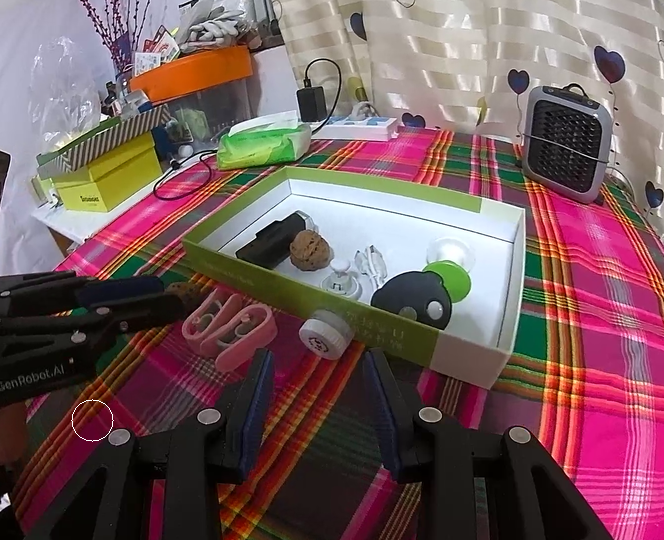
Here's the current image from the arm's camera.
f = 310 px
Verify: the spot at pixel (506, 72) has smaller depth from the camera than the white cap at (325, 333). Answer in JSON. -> {"estimate": false}
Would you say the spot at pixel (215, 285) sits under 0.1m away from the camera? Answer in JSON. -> {"estimate": false}
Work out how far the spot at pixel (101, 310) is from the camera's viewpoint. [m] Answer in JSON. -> {"estimate_m": 0.114}
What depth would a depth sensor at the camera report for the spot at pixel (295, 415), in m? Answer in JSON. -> {"estimate_m": 0.146}
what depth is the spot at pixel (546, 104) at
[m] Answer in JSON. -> {"estimate_m": 0.257}
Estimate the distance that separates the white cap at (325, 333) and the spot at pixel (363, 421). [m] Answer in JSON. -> {"estimate_m": 0.050}
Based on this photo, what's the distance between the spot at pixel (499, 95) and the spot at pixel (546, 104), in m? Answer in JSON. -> {"estimate_m": 0.174}
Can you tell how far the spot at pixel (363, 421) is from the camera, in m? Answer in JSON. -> {"estimate_m": 0.140}
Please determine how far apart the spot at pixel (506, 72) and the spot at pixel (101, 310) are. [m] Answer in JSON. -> {"estimate_m": 0.579}
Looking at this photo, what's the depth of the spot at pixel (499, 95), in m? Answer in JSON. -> {"estimate_m": 0.399}
